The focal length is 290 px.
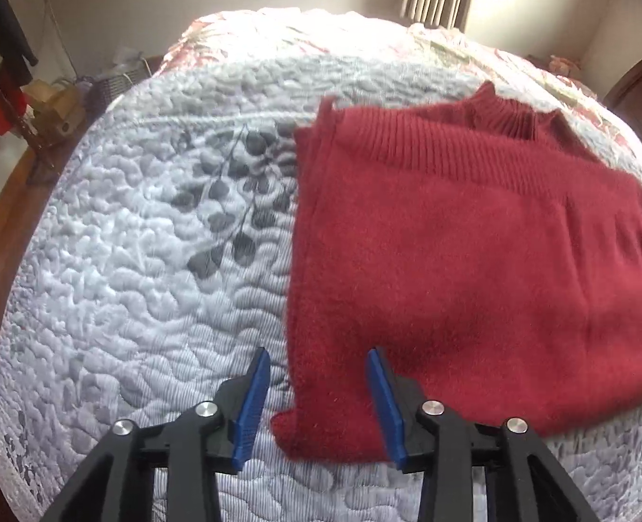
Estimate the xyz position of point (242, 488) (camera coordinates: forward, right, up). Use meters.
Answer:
(0.134, -0.049, -0.140)

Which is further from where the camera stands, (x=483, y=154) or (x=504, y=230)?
(x=483, y=154)

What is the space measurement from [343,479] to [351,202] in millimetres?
181

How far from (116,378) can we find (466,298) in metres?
0.239

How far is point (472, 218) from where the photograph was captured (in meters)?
0.194

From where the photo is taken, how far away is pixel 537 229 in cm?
19.3

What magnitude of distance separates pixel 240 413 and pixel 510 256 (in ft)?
0.676

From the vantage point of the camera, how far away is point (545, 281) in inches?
6.98

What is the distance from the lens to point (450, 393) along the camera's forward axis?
15.2 centimetres

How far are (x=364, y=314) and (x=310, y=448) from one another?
8.4 centimetres

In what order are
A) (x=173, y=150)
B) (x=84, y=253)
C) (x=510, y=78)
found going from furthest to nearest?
(x=510, y=78), (x=173, y=150), (x=84, y=253)

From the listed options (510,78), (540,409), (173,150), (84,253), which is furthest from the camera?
(510,78)

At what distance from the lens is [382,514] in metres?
0.132

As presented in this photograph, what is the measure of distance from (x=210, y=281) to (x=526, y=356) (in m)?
0.236

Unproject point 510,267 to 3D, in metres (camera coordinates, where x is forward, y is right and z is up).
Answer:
(0.182, 0.140, -0.003)

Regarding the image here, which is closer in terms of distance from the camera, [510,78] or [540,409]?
[540,409]

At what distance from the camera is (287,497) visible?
0.134 metres

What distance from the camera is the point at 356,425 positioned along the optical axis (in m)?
0.150

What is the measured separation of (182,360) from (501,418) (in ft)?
0.718

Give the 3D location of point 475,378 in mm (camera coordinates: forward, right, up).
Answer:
(157, 101, -75)

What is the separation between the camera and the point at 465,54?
75.4 cm

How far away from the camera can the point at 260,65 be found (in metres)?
0.292

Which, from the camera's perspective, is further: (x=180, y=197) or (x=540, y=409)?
(x=180, y=197)
